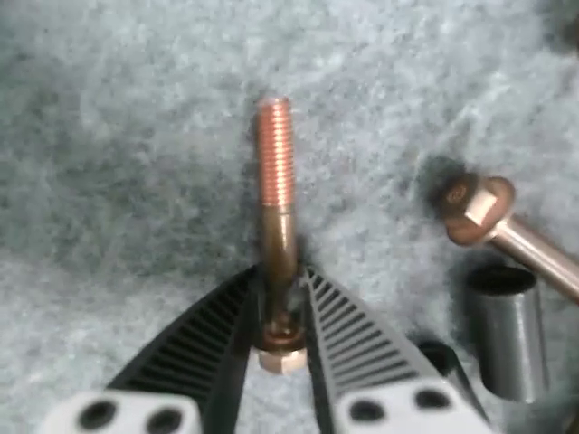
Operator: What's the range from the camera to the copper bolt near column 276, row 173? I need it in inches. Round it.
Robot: Estimated at 4 inches.
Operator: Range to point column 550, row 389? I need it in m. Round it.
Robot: Point column 550, row 389 sits about 0.12 meters away.
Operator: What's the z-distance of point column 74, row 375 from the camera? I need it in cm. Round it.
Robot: Close to 13 centimeters.
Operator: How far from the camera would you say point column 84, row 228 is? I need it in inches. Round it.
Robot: About 4 inches from the camera.
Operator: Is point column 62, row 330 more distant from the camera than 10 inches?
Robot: no
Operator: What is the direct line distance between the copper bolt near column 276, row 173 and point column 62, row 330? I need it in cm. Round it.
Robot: About 8 centimeters, straight-line.
